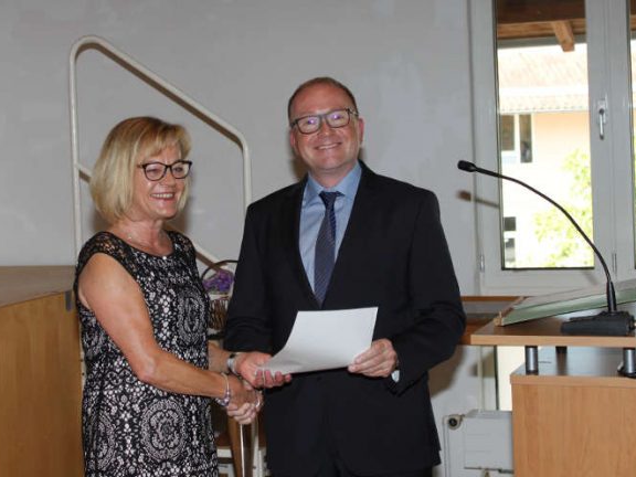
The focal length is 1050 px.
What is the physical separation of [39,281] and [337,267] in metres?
1.95

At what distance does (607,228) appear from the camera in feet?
14.0

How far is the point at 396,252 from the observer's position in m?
2.44

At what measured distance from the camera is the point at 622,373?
7.95ft

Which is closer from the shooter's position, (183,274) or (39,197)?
(183,274)

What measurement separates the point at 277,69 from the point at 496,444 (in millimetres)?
1765

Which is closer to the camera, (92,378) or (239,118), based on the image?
(92,378)

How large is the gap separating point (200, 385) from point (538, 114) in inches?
94.2

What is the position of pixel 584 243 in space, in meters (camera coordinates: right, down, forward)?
(1.10, 0.02, 4.36)

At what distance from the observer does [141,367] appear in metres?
2.37

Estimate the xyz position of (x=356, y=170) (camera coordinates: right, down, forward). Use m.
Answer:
(0.09, -0.17, 2.59)

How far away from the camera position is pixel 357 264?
7.96 ft

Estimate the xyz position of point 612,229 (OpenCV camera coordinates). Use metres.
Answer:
(1.20, -0.04, 4.27)

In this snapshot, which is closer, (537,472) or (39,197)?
(537,472)

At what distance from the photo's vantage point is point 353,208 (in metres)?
2.50

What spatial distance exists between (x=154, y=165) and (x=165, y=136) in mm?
73

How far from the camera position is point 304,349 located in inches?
87.6

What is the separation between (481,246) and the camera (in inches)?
172

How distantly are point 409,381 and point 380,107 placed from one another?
7.05 feet

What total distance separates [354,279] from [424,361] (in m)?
0.25

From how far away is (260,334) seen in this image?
255 centimetres
